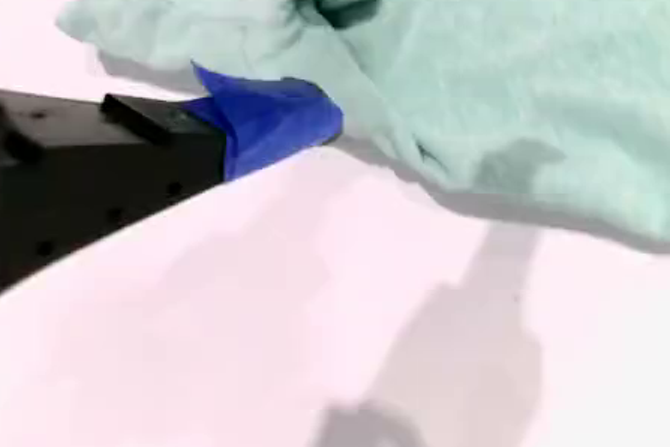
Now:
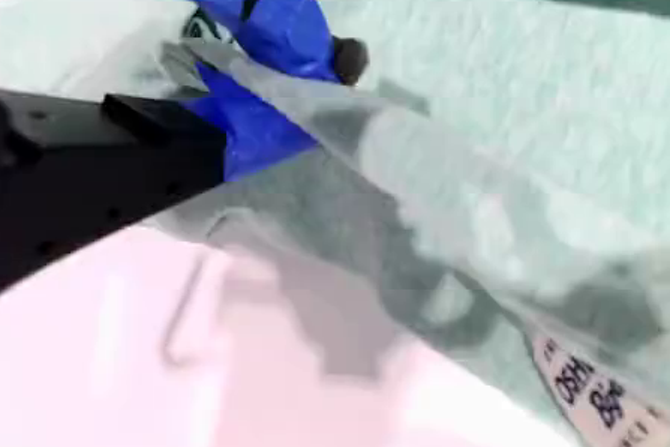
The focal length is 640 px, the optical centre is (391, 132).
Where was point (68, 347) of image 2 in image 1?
[175, 311]
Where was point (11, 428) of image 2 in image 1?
[88, 421]
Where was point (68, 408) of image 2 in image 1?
[164, 374]
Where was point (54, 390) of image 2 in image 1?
[151, 361]
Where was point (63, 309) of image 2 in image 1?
[175, 277]
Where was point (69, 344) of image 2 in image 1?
[177, 308]
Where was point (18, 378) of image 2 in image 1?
[109, 363]
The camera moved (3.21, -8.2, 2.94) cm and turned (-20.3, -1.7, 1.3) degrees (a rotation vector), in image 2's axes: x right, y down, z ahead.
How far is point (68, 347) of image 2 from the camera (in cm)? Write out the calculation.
Match in image 1: (175, 311)
Lens distortion: too large to triangulate
Depth ~ 19.4 cm
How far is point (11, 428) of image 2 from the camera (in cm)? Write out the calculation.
Match in image 1: (88, 421)
Lens distortion: too large to triangulate
Depth ~ 21.7 cm
